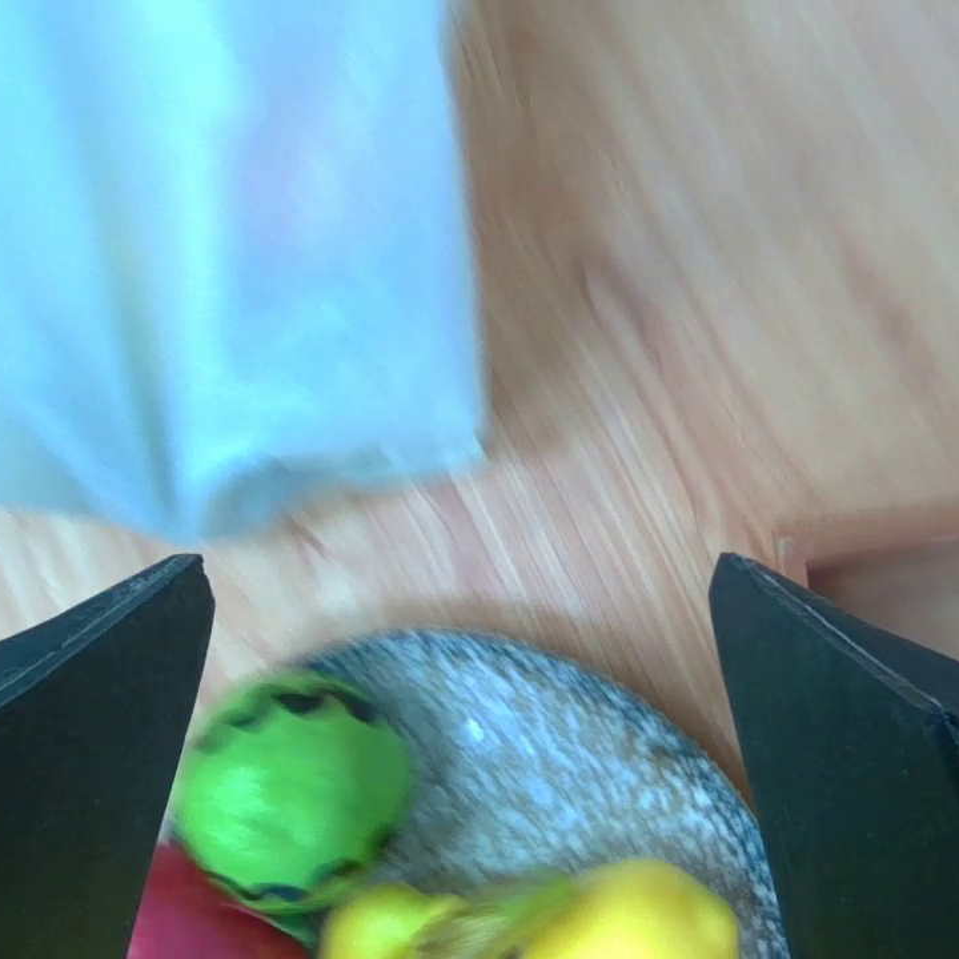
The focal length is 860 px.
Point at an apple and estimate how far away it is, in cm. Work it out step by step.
Pixel: (291, 790)
Endpoints: (220, 891), (361, 693)
Span in pixels = sqrt((361 - 220)^2 + (891 - 693)^2) = 243 px
Actual span ≈ 8.2 cm
Distance = focal length * actual span / span in pixels = 860 * 8.2 / 243 = 29.0 cm
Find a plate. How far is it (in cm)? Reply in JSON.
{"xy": [580, 758], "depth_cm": 32.7}
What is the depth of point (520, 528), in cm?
35.1
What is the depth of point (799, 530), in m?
0.323
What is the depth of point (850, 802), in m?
0.095
